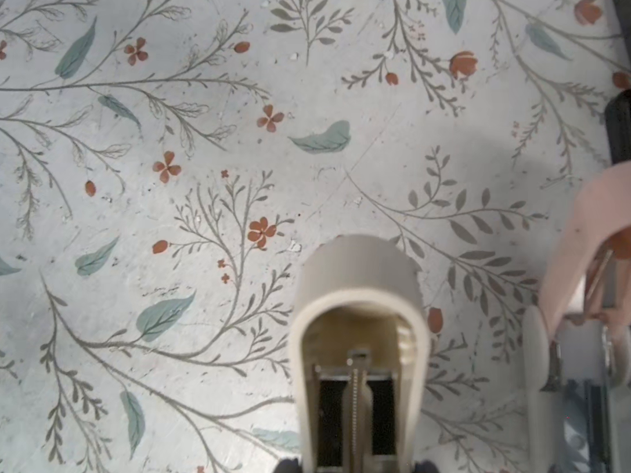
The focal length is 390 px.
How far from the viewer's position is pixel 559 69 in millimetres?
154

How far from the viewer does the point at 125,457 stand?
0.177 metres

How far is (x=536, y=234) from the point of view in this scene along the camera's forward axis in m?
0.145

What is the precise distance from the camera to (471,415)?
140mm

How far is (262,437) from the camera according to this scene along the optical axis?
0.531 ft

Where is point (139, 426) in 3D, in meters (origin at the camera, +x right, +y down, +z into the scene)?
(-0.077, 0.079, 0.178)

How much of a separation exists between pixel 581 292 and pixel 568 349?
2.4 cm

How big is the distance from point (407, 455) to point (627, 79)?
0.162 meters

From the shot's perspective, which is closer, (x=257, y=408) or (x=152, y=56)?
(x=257, y=408)

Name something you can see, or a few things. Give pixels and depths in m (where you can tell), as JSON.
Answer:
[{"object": "small cream stapler", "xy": [359, 295]}, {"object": "pink stapler", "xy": [606, 235], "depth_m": 0.082}]

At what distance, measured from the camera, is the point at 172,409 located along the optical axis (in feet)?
0.575

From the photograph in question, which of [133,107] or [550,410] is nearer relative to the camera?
[550,410]

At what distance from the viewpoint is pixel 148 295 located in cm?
18.9

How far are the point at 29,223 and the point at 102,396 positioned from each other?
3.63 inches

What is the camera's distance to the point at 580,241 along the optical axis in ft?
0.296

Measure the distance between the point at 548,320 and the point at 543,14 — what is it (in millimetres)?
123

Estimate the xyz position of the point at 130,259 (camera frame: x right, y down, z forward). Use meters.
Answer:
(-0.085, 0.011, 0.195)

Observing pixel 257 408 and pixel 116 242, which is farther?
pixel 116 242
